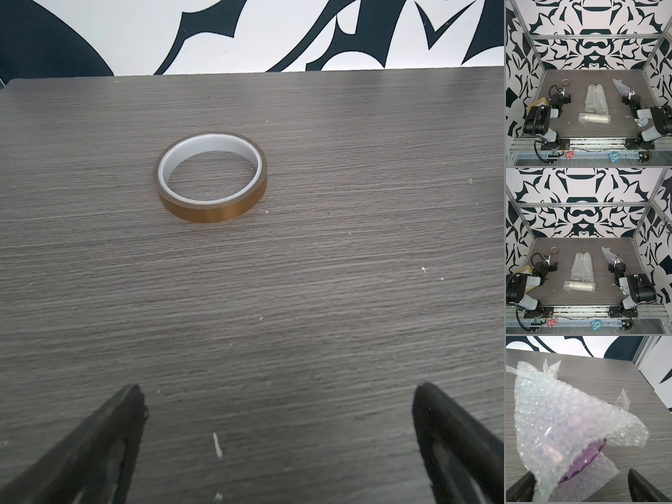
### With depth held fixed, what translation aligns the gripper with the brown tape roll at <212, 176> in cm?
Left 5.4 cm, up 2.4 cm.

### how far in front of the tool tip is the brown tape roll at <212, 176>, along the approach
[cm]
18.4 cm.

